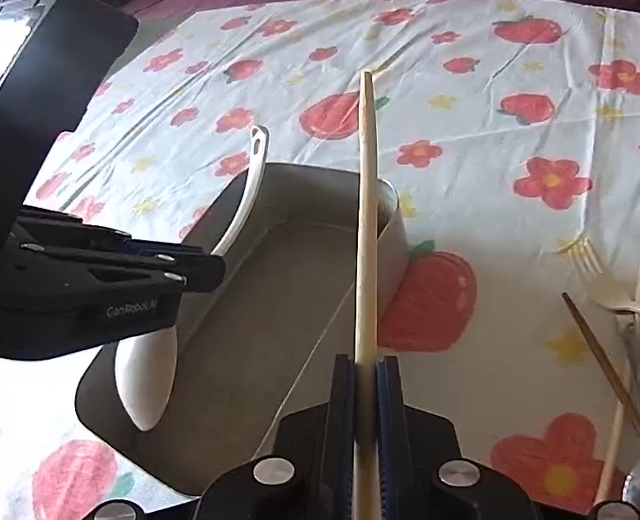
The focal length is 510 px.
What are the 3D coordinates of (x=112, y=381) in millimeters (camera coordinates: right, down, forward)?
(-120, 70, 271)

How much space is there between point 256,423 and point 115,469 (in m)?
0.097

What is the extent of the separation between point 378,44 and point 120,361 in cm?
46.1

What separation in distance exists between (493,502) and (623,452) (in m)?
0.188

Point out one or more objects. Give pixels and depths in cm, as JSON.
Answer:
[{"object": "white rice spoon", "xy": [148, 371], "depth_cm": 21.9}, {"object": "pale bamboo chopstick", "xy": [365, 219], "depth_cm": 15.4}, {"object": "tray", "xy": [236, 342], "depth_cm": 31.5}]

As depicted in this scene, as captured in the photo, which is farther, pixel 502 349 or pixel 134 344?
pixel 502 349

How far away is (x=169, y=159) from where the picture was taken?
0.489 m

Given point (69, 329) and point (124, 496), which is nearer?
point (69, 329)

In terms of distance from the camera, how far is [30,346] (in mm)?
122

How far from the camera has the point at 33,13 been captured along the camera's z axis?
0.117m

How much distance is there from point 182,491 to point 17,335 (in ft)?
0.551

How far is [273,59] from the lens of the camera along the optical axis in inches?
23.05

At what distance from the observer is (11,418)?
0.321m

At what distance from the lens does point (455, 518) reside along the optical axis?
0.238ft

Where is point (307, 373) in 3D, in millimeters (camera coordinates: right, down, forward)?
(-6, 52, 229)

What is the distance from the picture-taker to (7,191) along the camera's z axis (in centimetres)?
11.8

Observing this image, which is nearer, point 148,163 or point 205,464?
point 205,464

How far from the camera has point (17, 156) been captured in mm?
117
